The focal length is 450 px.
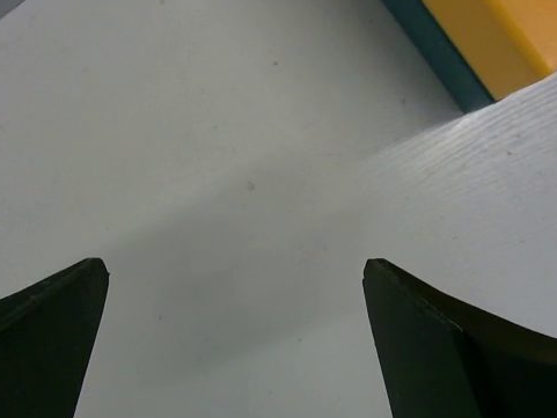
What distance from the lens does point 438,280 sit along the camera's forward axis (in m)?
0.347

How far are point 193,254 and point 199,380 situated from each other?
112mm

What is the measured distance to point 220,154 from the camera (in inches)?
14.53

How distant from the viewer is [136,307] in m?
0.394

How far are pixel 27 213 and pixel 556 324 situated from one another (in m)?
0.448

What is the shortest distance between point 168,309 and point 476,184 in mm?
267

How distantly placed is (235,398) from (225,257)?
0.406ft

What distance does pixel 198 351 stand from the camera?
387mm

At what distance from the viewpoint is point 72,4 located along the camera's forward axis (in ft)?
1.251

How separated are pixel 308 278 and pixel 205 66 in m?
0.190

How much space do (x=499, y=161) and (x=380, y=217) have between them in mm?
92

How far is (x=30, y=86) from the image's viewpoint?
395 mm

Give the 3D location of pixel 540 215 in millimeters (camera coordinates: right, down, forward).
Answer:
(186, 5, 331)

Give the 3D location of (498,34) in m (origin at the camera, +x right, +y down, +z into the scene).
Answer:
(0.091, -0.073, 0.195)

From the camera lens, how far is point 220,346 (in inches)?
15.07

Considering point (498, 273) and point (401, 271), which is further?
point (498, 273)

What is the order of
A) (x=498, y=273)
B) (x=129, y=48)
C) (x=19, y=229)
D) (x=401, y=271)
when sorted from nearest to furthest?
1. (x=401, y=271)
2. (x=498, y=273)
3. (x=129, y=48)
4. (x=19, y=229)

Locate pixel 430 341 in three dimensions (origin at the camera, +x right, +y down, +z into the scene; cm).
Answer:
(3.2, 2.8, 9.7)

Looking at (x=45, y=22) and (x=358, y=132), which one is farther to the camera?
(x=45, y=22)

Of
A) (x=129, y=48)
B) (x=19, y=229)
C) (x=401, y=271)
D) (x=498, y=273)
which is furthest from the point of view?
(x=19, y=229)

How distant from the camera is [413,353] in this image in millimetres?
106

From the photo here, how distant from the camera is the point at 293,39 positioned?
0.351m

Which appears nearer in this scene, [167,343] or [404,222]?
[404,222]
